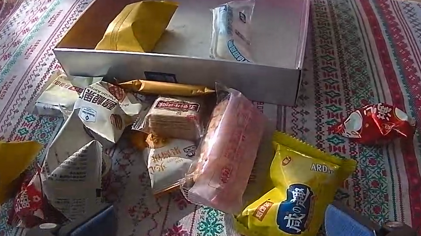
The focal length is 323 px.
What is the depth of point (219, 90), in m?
0.245
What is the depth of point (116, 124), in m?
0.235
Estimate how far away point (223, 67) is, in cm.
25.7
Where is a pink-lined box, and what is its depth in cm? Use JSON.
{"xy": [180, 64], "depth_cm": 26.5}
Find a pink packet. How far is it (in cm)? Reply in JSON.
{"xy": [230, 152], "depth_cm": 21.5}
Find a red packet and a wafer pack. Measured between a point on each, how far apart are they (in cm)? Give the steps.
Red packet: at (374, 122), depth ≈ 22.9 cm
Wafer pack: at (174, 119), depth ≈ 24.0 cm
Difference in the image plane ≈ 15.3 cm
Depth difference = 24.0 − 22.9 = 1.1 cm
Straight-line distance = √(difference in the image plane² + depth difference²) = √(15.3² + 1.1²) = 15.3 cm
